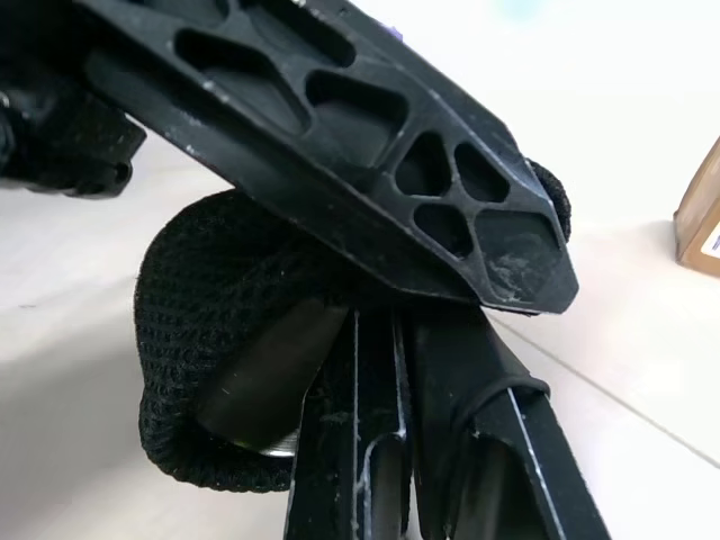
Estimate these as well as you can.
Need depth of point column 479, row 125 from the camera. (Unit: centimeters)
6.3
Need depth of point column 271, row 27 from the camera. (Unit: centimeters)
6.1
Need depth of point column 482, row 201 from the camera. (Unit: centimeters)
6.4
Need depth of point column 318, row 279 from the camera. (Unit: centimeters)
7.3
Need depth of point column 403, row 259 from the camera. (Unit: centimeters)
6.1
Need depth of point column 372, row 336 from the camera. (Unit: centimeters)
6.7
